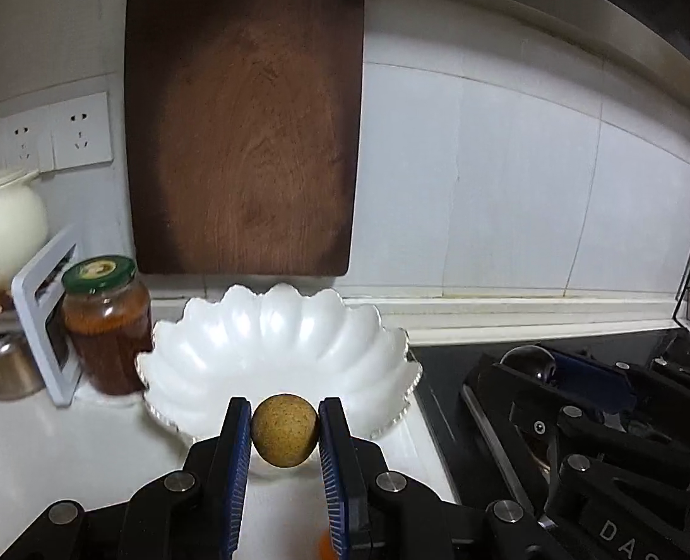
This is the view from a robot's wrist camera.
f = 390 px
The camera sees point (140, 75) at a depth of 13.7 in.
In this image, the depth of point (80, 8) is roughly 12.0 in.
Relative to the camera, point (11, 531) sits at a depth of 7.5 in.
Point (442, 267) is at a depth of 21.9 in.
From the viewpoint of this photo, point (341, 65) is 15.2 in away.
